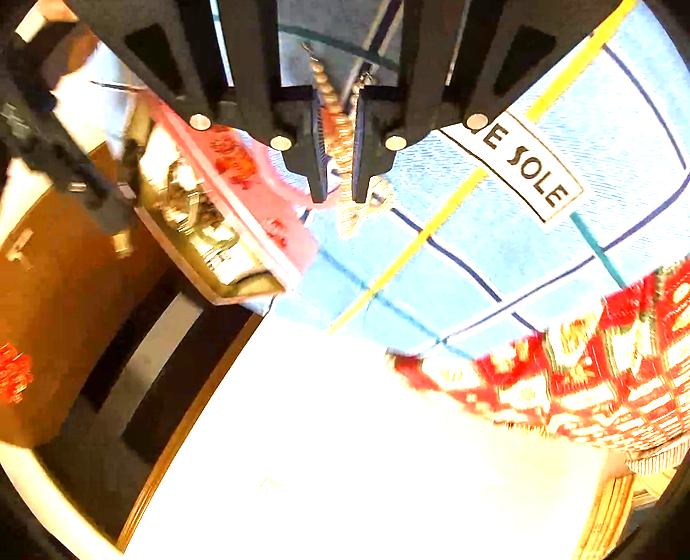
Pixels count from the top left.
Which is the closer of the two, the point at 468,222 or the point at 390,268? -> The point at 468,222, by the look of it.
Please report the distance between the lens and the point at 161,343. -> Somewhere near 240cm.
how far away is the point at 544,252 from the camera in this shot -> 12cm or so.
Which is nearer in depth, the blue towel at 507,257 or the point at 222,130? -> The blue towel at 507,257 is closest.
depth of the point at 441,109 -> Depth: 7cm.
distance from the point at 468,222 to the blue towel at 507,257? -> That's roughly 3cm.
